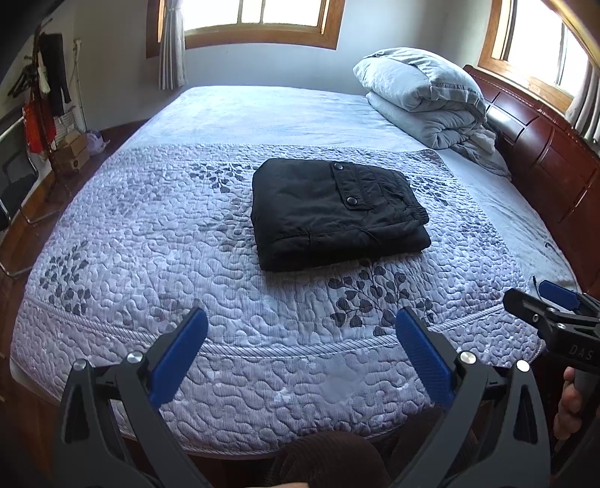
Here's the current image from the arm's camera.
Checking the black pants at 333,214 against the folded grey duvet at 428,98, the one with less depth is the black pants.
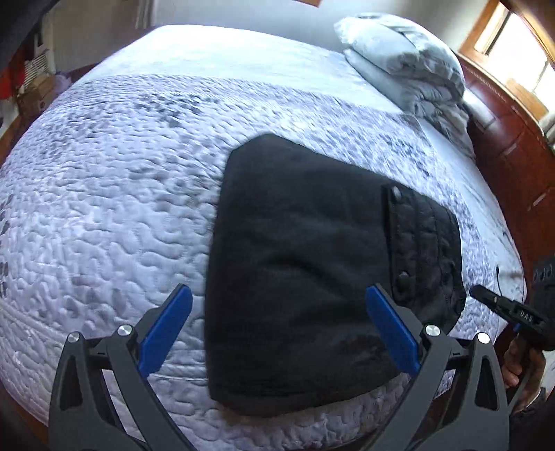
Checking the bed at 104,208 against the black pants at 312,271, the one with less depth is the black pants.
